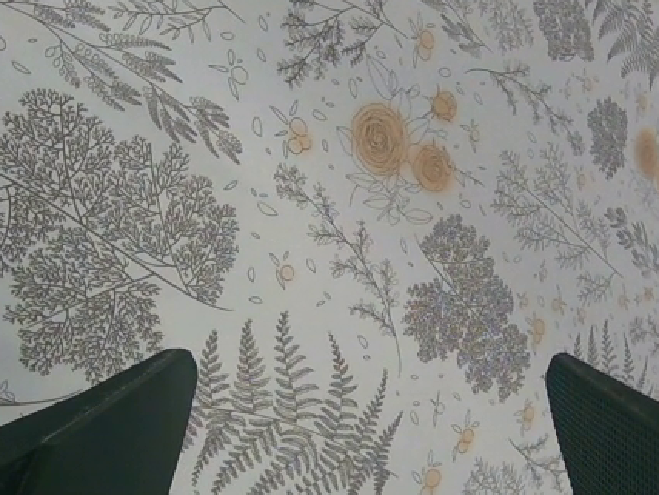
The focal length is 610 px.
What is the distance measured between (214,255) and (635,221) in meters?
0.365

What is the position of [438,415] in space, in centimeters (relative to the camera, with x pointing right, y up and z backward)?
(6.5, -10.0, -35.0)

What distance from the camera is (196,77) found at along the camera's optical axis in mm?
276

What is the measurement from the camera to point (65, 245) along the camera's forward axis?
0.797ft

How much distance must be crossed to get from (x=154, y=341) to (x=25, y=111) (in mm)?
101

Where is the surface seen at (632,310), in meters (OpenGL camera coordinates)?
(0.248, -0.051, -0.474)

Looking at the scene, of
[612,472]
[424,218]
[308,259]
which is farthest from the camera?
[424,218]

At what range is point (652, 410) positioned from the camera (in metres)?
0.097

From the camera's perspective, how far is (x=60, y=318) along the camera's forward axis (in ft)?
0.788

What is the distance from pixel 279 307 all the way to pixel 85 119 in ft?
0.381

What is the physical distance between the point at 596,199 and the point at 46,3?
1.233 feet

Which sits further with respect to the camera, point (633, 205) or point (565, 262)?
point (633, 205)

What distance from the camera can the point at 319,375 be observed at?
1.000ft

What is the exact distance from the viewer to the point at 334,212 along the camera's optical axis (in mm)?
315

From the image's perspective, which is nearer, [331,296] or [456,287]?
[331,296]

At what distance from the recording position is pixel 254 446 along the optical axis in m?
0.283

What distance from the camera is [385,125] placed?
33.5cm

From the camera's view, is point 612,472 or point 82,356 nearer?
point 612,472

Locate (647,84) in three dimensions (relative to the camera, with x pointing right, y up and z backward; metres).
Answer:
(0.266, 0.137, -0.496)

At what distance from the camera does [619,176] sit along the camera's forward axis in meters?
0.468

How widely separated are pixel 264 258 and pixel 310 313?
37mm

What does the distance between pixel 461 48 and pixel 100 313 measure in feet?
0.846

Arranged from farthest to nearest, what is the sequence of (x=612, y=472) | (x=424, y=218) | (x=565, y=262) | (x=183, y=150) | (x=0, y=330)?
(x=565, y=262), (x=424, y=218), (x=183, y=150), (x=0, y=330), (x=612, y=472)
